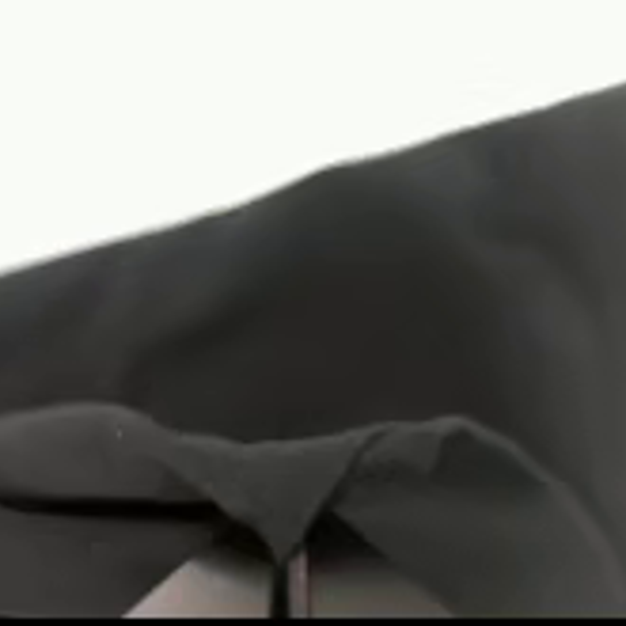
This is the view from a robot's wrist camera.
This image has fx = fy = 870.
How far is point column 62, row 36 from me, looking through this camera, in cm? Roughly 32.7 cm
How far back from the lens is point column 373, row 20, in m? Roughly 0.264 m
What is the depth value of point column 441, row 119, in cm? Roughly 25.3 cm
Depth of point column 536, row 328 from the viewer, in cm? Roughly 22.2 cm
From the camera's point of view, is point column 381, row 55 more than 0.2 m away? Yes
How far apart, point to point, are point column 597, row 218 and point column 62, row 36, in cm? Roughly 20.9 cm
